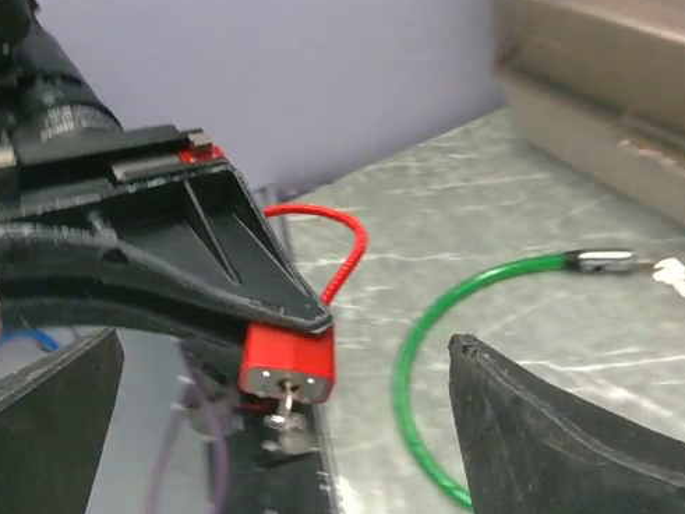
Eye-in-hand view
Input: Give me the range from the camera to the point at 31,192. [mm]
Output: About 210 millimeters.
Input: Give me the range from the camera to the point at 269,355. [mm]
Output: About 214 millimeters.
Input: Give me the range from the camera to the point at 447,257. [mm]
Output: About 676 millimeters.
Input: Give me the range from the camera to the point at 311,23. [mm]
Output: About 683 millimeters.
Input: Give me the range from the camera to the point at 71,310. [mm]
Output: About 228 millimeters.
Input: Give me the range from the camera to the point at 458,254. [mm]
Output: About 671 millimeters.
